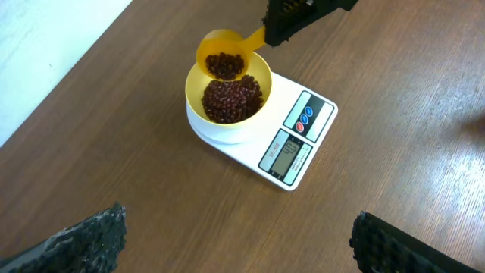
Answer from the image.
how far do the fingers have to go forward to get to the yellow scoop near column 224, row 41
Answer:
229 mm
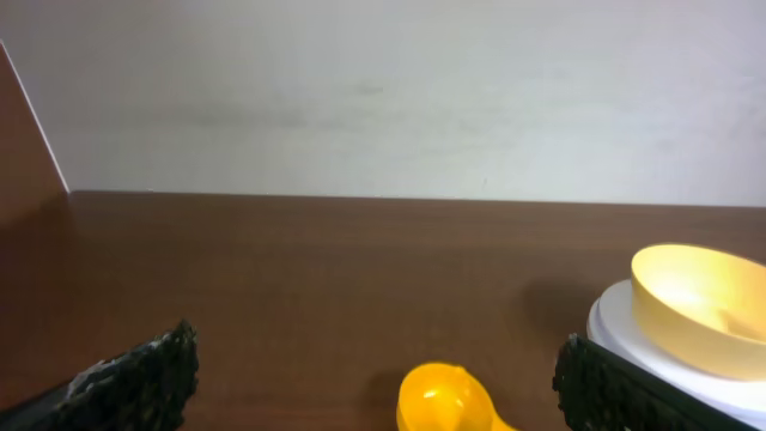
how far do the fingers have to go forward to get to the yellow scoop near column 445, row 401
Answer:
124 mm
